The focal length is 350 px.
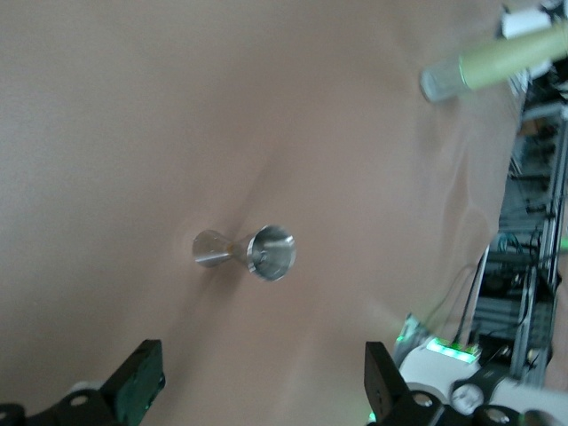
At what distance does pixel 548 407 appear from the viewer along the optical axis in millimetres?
447

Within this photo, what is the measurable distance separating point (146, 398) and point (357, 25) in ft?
1.995

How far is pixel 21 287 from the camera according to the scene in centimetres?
27.2

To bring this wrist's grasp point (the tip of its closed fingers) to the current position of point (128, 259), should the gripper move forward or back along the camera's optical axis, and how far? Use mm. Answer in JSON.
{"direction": "forward", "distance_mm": 160}

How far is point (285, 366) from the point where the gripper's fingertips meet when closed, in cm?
30.6

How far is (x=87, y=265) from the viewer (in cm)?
30.2

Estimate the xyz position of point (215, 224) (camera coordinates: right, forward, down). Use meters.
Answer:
(-0.081, 0.385, 0.008)

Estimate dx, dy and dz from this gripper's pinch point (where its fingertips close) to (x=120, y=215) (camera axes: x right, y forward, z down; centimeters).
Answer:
(-14.6, 15.7, -6.4)

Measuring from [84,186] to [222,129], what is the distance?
0.159m

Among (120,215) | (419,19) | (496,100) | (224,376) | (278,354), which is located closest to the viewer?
(120,215)

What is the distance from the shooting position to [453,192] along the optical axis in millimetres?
766

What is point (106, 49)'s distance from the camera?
1.049 ft

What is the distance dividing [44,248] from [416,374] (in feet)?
1.818

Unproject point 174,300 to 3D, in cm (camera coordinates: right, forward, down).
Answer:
(-11.6, 35.1, 8.6)

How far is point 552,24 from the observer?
532 millimetres

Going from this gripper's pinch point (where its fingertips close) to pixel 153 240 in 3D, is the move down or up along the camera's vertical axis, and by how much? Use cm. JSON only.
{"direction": "up", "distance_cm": 3.8}

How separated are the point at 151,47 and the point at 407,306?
569 millimetres

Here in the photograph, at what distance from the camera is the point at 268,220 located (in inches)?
17.06

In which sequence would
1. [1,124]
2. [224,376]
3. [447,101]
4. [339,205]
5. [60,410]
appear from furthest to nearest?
[447,101]
[339,205]
[224,376]
[1,124]
[60,410]

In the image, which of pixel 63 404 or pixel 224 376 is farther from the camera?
pixel 224 376

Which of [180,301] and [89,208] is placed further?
[180,301]

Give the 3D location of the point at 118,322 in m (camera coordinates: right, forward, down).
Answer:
(-0.156, 0.316, 0.098)

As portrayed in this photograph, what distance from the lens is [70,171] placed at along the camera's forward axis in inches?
11.69

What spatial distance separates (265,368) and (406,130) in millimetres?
489

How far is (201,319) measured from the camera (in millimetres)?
370

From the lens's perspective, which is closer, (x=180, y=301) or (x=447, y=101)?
(x=180, y=301)
